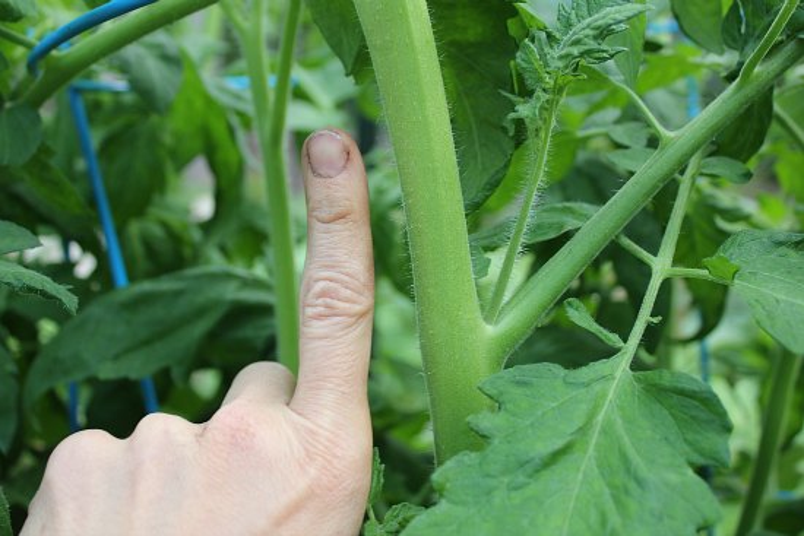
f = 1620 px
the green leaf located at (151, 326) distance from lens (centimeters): 57.6
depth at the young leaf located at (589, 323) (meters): 0.394
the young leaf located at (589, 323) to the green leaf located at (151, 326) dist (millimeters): 227
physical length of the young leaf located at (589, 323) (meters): 0.018
